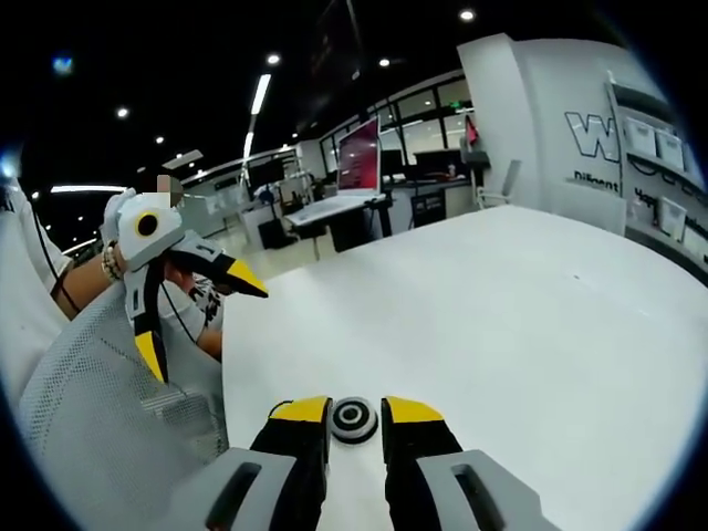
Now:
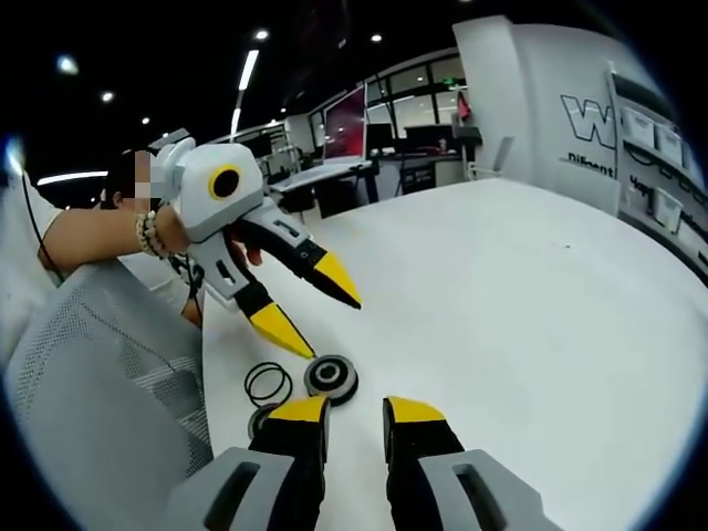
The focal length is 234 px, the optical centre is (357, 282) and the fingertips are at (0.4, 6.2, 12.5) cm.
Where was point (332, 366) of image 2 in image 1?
[354, 409]
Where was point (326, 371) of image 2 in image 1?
[349, 412]
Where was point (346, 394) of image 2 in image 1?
[367, 434]
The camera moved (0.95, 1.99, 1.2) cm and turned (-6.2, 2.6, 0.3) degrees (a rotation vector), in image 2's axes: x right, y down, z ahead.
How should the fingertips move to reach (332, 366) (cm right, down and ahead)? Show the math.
In image 1: (354, 409)
Lens distortion: too large to triangulate
Estimated depth ~ 17.9 cm
Right of the camera ~ -2.0 cm
Down from the camera ~ 6.8 cm
From the fingertips = (right, down, depth) - fingertips = (-2.0, 6.8, 17.9) - (0.4, 6.2, 12.5) = (-2.4, 0.6, 5.4) cm
Between the fingers? no
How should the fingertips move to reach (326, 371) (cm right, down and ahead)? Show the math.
In image 1: (349, 412)
Lens distortion: large, but it mostly cancels out here
Corrected for the turn = (349, 412) rotated by (6.2, -2.6, -0.3) degrees = (340, 381)
Shift in x = 340 - 326 = 14 px
Pixels from centre = 340 - 357 = -17 px
Depth = (focal length * move right - pixels from centre * move ahead) / shift = (234 * 0.95 - (-17) * 1.2) / 14 = (222.3 - (-20.4)) / 14 = 242.7 / 14 = 17.3 cm
Right of the camera ~ -2.4 cm
Down from the camera ~ 6.9 cm
From the fingertips = (right, down, depth) - fingertips = (-2.4, 6.9, 17.3) - (0.4, 6.2, 12.5) = (-2.8, 0.7, 4.8) cm
Between the fingers? no
